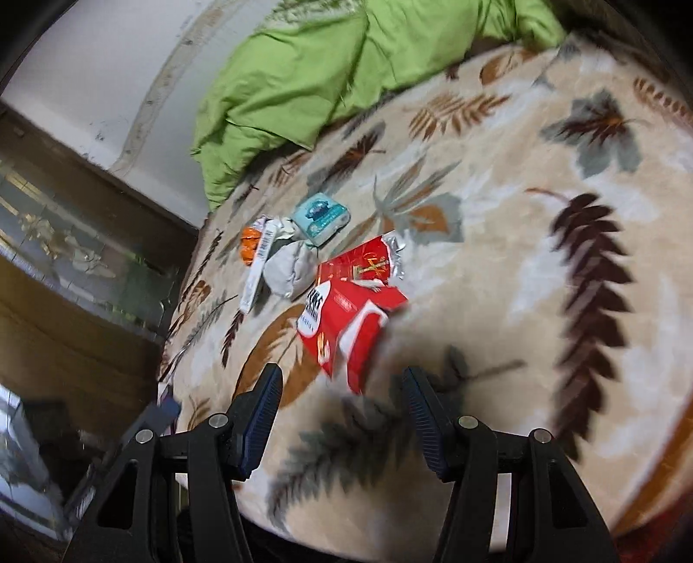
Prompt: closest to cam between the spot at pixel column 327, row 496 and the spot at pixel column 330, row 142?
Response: the spot at pixel column 327, row 496

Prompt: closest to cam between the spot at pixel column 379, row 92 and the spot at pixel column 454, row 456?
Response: the spot at pixel column 454, row 456

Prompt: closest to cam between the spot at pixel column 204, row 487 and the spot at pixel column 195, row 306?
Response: the spot at pixel column 204, row 487

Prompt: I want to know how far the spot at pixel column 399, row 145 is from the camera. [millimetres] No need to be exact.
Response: 304mm

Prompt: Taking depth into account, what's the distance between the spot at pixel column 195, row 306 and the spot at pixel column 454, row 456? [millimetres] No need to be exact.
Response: 572mm

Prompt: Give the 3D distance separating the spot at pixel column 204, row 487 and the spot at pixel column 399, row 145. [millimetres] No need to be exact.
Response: 374mm

